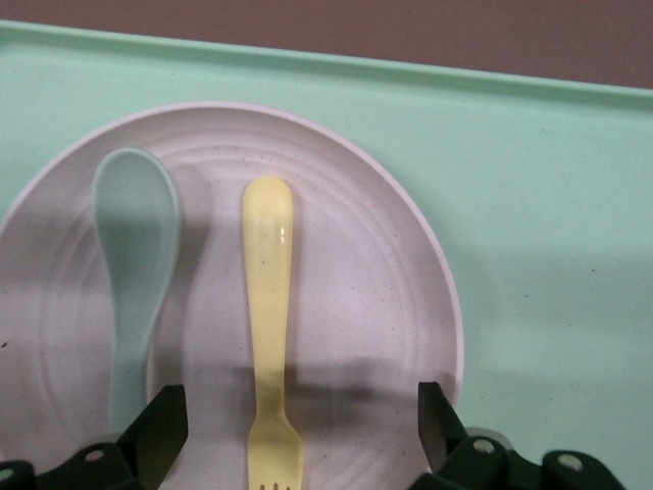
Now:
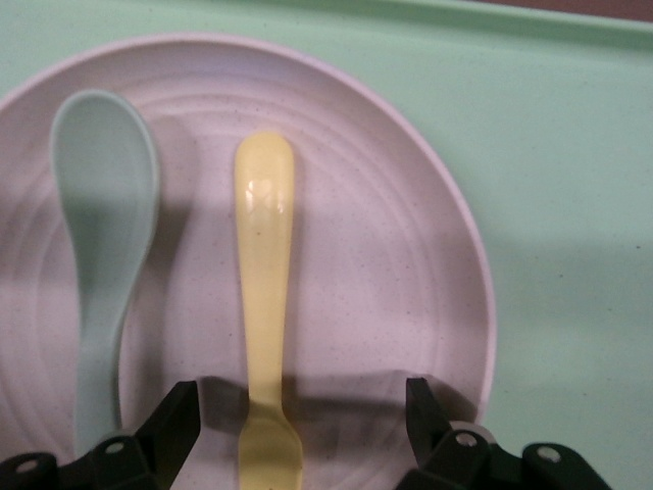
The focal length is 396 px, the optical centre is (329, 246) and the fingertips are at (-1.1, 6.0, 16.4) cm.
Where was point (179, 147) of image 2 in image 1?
[196, 189]
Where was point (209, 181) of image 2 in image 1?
[221, 217]
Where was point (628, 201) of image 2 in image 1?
[582, 229]
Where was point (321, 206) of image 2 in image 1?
[316, 237]
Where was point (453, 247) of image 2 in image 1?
[427, 273]
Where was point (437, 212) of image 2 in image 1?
[413, 243]
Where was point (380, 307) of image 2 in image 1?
[368, 324]
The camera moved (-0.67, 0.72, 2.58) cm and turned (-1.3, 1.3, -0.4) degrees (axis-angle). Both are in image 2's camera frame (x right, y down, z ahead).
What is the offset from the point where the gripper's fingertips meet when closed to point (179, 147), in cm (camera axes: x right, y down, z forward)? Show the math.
In image 1: (196, 189)
Lens distortion: small
With the camera's turn undone = (196, 189) rotated by (1.3, -1.3, 0.4) degrees = (186, 178)
Shift in y = 178 - 147 = 31 px
Pixels from centre = 178 - 246 = -68 px
Depth = (focal length * move down - pixels from centre * move ahead) / shift = (396 * 0.72 - (-68) * 2.58) / 31 = (285.12 - (-175.44)) / 31 = 460.56 / 31 = 14.9 cm
Right of the camera = (x - centre x) * depth / focal length = (179 - 329) * 14.9 / 396 = -5.6 cm
Down from the camera = (y - centre y) * depth / focal length = (147 - 246) * 14.9 / 396 = -3.7 cm
Offset = (right, down, depth) - fingertips = (-5.6, -3.7, 14.9) - (-1.1, 6.0, 16.4) = (-4.5, -9.7, -1.5) cm
Would the fingertips close on that exact spot? no
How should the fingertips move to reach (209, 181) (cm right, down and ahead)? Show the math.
In image 1: (221, 217)
Lens distortion: small
With the camera's turn undone = (221, 217) rotated by (1.3, -1.3, 0.4) degrees = (211, 207)
Shift in y = 207 - 181 = 26 px
Pixels from centre = 207 - 246 = -39 px
Depth = (focal length * move down - pixels from centre * move ahead) / shift = (396 * 0.72 - (-39) * 2.58) / 26 = (285.12 - (-100.62)) / 26 = 385.74 / 26 = 14.8 cm
Right of the camera = (x - centre x) * depth / focal length = (209 - 329) * 14.8 / 396 = -4.5 cm
Down from the camera = (y - centre y) * depth / focal length = (181 - 246) * 14.8 / 396 = -2.4 cm
Offset = (right, down, depth) - fingertips = (-4.5, -2.4, 14.8) - (-1.1, 6.0, 16.4) = (-3.4, -8.4, -1.6) cm
Would the fingertips close on that exact spot? no
